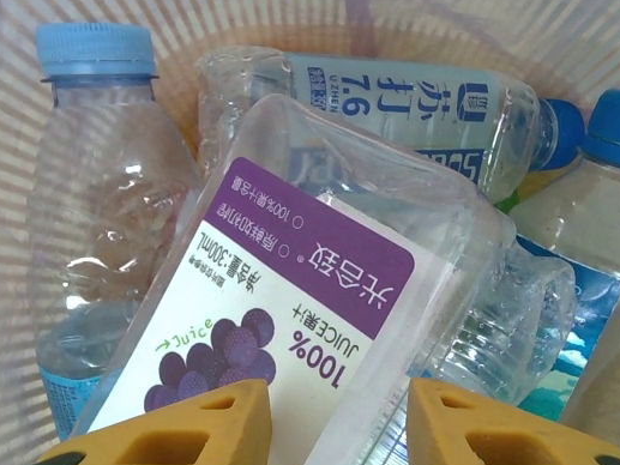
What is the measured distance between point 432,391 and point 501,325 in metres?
0.059

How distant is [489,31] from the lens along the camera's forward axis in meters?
0.195

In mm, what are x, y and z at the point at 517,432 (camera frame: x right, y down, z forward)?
(31, 30, 69)

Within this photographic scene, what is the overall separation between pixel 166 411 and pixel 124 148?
0.108 m

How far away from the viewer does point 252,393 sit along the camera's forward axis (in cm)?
8.4

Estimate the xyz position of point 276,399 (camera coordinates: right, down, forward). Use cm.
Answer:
(-0.7, 3.5, 10.0)

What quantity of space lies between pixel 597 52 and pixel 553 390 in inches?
5.07

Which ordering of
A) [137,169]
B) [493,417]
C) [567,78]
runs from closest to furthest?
[493,417] < [137,169] < [567,78]

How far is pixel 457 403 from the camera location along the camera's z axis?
0.080 m

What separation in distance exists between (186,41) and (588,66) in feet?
0.543

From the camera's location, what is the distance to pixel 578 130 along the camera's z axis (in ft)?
0.648

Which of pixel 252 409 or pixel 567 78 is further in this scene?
pixel 567 78

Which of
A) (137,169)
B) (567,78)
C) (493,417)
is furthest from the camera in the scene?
(567,78)

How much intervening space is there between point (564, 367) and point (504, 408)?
10.3 cm

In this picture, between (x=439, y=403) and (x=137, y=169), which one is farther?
(x=137, y=169)

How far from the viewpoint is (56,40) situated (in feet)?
0.473

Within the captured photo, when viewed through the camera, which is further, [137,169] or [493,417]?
[137,169]

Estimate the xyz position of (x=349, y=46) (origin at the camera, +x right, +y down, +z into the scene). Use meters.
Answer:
(0.018, -0.086, 0.217)

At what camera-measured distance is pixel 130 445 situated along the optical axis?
6.8 centimetres

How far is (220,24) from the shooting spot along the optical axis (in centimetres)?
19.9

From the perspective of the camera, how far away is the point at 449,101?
0.172 m

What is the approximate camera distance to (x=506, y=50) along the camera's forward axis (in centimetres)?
19.9

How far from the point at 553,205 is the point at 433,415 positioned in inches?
5.00
